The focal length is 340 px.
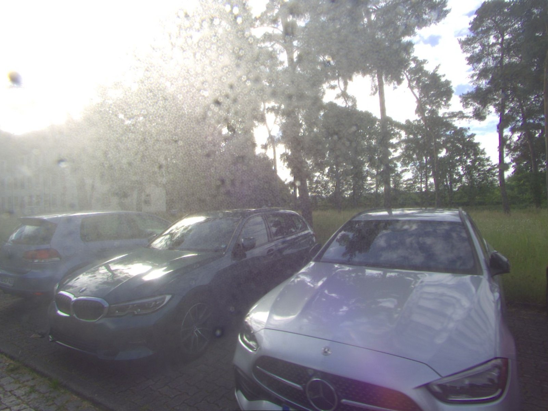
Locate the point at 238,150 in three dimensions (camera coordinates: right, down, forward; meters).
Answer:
(-2.54, -3.72, 23.70)

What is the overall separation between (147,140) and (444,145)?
143 feet

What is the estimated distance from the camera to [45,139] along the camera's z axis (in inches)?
799

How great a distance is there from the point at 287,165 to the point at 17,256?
680 centimetres

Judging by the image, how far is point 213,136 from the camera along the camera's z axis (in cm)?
896

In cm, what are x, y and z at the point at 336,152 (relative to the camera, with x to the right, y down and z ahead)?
(906, -742, 4912)

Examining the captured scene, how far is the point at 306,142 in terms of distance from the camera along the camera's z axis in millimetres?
10153

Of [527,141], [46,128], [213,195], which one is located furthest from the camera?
[527,141]

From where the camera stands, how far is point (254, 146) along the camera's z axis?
2409cm

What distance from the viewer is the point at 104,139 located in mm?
28641

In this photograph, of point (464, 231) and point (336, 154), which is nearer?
point (464, 231)

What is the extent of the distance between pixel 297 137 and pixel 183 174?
1691 cm

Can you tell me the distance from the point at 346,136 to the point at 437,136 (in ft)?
147

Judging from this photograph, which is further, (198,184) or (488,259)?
(198,184)

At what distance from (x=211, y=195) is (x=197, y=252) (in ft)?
66.9

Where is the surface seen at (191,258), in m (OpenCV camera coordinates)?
(-0.95, 0.58, 3.83)

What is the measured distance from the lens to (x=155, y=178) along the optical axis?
3415 cm

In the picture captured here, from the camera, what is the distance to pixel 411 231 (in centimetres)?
331

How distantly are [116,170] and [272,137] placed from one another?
23017 mm

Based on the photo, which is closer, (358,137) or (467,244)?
(467,244)

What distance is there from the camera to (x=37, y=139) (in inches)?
878

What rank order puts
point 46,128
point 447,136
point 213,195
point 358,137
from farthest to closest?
point 447,136 → point 213,195 → point 46,128 → point 358,137

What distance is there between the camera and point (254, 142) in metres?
24.2
